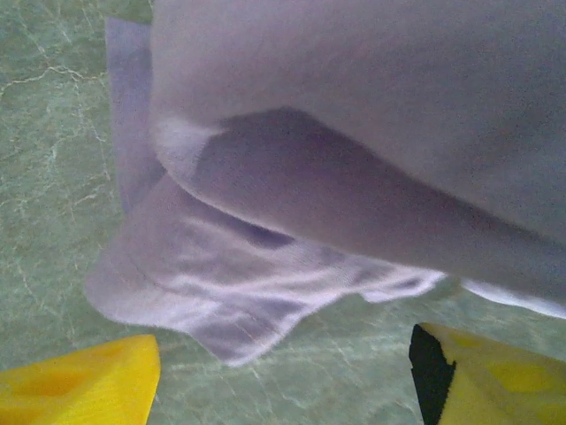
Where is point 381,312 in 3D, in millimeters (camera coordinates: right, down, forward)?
(45, 43, 150)

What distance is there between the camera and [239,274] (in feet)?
0.38

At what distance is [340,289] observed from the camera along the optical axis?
12.9 centimetres

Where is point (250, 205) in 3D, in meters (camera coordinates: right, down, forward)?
(-0.008, -0.002, 0.105)

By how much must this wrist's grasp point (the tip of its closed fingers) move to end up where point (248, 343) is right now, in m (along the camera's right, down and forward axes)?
(-0.013, 0.014, 0.038)

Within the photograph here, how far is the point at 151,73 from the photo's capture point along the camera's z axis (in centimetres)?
12.4

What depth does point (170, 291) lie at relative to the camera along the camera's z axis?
115 millimetres

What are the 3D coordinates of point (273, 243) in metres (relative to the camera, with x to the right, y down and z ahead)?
(-0.002, 0.010, 0.117)

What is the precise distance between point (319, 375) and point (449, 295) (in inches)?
2.65

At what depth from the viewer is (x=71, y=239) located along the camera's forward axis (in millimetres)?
130

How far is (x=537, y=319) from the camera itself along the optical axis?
0.525 feet

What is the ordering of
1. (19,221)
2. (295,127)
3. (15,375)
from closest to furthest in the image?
(15,375), (295,127), (19,221)

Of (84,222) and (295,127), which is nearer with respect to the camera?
(295,127)

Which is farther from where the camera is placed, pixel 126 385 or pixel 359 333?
pixel 359 333

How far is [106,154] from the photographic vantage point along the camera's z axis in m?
0.13

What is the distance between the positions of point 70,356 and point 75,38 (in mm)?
106

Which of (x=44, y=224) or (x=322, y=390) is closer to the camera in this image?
(x=44, y=224)

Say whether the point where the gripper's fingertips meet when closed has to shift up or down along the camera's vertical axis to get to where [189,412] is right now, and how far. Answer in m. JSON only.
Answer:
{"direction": "down", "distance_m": 0.050}

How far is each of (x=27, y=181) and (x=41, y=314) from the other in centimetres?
5.1

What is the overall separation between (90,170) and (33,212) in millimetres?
26

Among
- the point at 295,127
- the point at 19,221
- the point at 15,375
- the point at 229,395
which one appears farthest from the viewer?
the point at 229,395

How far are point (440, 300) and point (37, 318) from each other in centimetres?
16.6

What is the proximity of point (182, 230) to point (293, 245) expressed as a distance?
0.04 m

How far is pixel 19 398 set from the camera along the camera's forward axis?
0.06 metres

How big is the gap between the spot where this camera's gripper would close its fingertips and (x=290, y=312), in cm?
4.0

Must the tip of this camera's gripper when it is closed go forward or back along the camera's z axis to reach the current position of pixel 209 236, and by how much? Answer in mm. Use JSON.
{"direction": "forward", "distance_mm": 21}

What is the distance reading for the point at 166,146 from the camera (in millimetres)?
104
